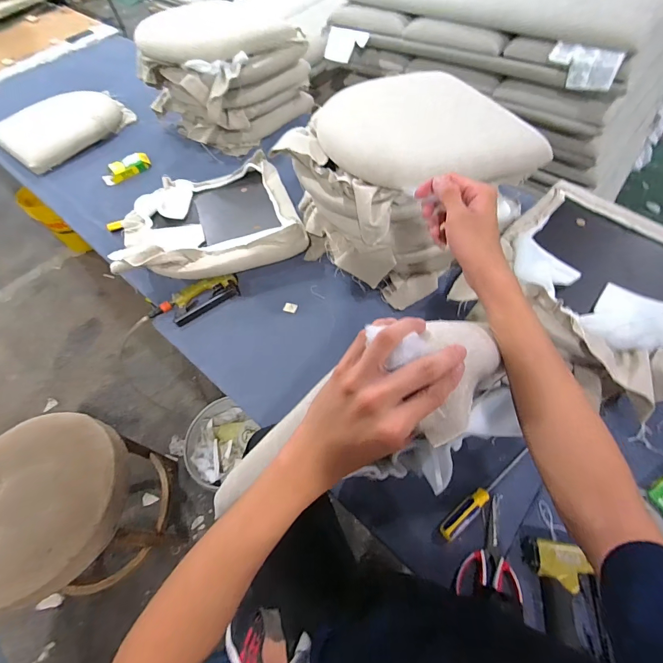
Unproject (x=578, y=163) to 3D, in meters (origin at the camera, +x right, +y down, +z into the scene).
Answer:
(0.978, -0.664, 1.324)

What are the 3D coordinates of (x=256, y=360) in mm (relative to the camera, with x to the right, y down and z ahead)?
(-192, 74, 956)

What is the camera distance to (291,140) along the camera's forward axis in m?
0.831

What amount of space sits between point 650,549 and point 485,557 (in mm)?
447

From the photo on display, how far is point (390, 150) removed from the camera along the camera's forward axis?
73.1 cm

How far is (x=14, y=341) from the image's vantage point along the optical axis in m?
1.881

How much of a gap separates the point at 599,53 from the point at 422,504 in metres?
1.333

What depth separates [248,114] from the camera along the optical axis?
1307 mm

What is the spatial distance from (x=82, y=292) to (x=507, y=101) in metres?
2.282

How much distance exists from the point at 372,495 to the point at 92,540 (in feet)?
2.366

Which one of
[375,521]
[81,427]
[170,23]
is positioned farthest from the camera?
[170,23]

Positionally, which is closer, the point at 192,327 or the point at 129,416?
the point at 192,327

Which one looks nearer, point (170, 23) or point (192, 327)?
point (192, 327)

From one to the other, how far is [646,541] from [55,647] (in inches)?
71.59

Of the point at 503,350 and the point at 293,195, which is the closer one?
the point at 503,350

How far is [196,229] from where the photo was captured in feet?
3.429

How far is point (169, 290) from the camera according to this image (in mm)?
1083

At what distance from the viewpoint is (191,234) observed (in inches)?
40.40

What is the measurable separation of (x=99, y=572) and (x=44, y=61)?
2587 mm

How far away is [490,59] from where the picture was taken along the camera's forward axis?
1.216m

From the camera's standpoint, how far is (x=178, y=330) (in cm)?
95.1

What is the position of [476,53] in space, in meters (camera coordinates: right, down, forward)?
(0.543, -1.036, 1.239)

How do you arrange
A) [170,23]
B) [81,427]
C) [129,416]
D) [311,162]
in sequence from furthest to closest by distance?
1. [129,416]
2. [170,23]
3. [81,427]
4. [311,162]
